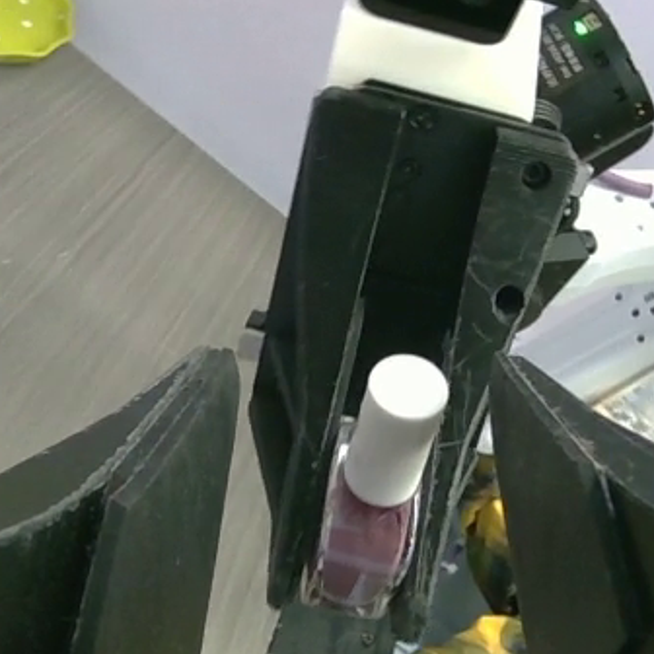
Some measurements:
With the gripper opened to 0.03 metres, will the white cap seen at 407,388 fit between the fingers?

Yes.

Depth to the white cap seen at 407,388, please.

0.144 metres.

